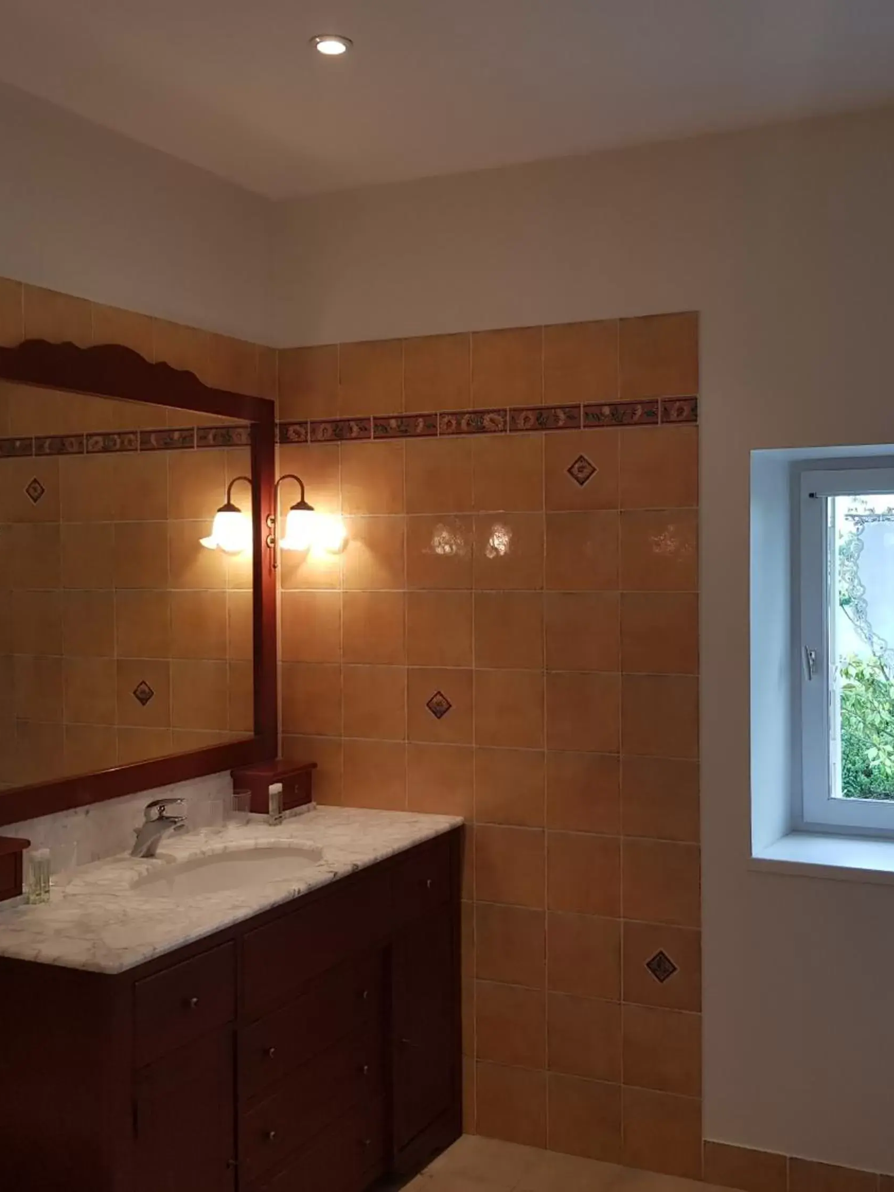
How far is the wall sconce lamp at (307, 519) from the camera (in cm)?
325.8
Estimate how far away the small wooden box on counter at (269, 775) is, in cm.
312.9
